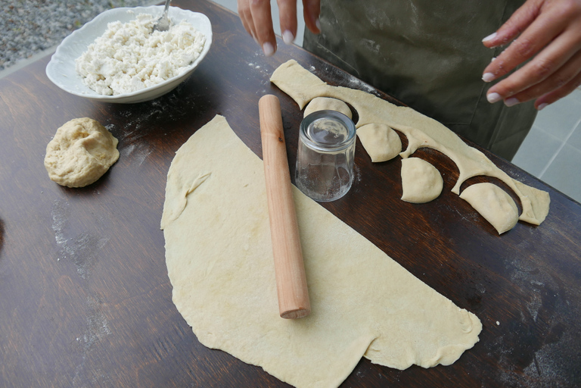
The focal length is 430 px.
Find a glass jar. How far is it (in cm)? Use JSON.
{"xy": [325, 155], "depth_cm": 52.4}
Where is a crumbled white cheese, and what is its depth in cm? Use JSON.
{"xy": [138, 54], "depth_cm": 61.4}
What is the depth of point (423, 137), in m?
0.576
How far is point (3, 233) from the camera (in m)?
0.511
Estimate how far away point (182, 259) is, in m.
0.490
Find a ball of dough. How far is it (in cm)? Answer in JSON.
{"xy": [80, 153], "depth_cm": 54.0}
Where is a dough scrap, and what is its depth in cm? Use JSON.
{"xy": [413, 132], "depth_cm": 58.1}
